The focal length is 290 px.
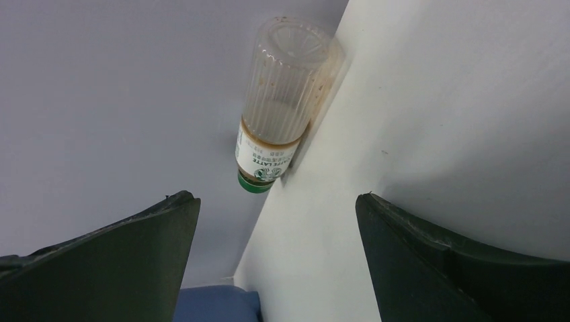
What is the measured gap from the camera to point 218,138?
0.281 meters

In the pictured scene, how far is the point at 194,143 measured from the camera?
0.281 metres

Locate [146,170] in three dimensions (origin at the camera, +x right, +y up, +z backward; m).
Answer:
(-0.142, -0.011, -0.302)

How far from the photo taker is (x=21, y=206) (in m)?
0.307

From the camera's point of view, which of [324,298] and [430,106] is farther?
[324,298]

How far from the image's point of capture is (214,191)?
0.368 m

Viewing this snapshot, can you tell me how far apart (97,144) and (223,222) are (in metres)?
0.239

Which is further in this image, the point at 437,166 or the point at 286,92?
the point at 286,92

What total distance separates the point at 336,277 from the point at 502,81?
157 millimetres

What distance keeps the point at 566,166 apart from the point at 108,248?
0.397 feet

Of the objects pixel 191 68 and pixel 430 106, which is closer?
pixel 430 106

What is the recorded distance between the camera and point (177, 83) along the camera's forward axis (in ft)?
0.708

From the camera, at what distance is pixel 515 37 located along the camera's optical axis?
0.085 metres

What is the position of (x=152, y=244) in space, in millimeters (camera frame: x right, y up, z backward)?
(-44, -28, -97)

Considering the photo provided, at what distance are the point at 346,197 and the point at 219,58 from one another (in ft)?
0.423

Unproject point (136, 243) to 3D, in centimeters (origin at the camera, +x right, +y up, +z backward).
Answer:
(-4.4, -2.5, -8.7)

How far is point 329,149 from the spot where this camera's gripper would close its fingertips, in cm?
6.8

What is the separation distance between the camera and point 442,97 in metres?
0.110

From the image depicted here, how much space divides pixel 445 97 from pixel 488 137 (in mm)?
23

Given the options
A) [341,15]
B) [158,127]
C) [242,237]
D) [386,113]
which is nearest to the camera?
[386,113]

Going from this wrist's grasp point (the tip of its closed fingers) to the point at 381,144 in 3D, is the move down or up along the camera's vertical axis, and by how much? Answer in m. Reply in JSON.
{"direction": "up", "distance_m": 0.026}

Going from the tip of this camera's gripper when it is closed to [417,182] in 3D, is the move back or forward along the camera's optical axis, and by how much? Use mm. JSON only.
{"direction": "back", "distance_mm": 25}

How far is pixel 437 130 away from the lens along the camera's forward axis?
11.3cm

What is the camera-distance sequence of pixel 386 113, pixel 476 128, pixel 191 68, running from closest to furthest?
1. pixel 476 128
2. pixel 386 113
3. pixel 191 68

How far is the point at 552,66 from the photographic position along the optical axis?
7.7 centimetres

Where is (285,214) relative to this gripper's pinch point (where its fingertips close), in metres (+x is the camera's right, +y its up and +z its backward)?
(0.006, -0.038, -0.154)

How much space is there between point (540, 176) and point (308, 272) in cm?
19.7
